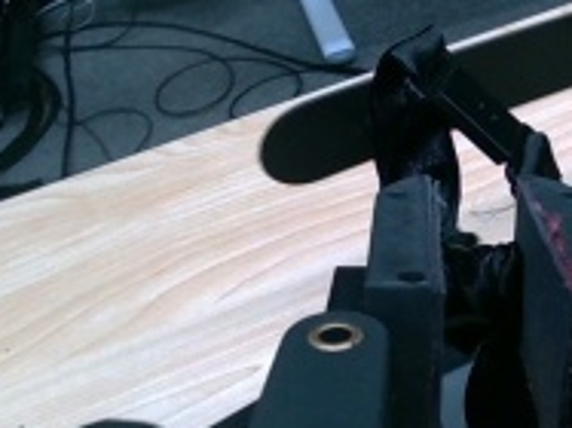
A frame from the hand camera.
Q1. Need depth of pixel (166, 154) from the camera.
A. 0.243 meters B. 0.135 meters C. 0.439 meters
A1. C.

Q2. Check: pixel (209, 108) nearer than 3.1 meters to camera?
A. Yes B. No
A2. A.

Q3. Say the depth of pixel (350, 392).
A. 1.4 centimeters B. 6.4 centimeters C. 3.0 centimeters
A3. B.

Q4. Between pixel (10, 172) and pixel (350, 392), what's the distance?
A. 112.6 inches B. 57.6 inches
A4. B.

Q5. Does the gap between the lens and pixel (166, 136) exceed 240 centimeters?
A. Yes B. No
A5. B.

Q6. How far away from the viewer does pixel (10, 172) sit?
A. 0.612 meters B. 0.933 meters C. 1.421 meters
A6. C.

